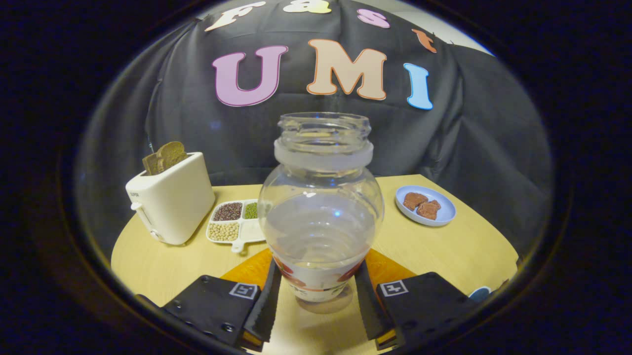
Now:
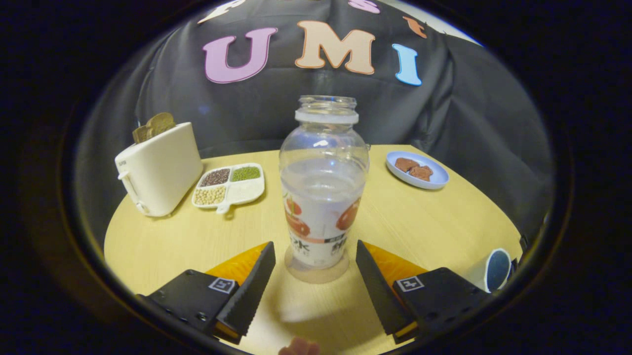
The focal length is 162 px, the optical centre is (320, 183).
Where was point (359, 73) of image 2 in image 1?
[371, 99]
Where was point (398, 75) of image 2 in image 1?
[409, 99]
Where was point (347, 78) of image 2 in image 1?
[359, 104]
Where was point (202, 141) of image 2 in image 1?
[213, 166]
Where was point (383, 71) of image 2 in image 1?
[394, 95]
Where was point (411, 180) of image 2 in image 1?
[418, 219]
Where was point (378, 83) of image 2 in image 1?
[390, 108]
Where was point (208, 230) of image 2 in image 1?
[223, 266]
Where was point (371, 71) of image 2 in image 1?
[383, 96]
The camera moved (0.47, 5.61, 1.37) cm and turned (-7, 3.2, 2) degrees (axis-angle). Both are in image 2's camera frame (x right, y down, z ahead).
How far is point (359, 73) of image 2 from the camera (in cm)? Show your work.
In image 1: (371, 99)
Lens distortion: too large to triangulate
Estimated depth ≈ 49.8 cm
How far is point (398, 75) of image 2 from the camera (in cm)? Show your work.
In image 1: (409, 99)
Lens distortion: too large to triangulate
Estimated depth ≈ 51.8 cm
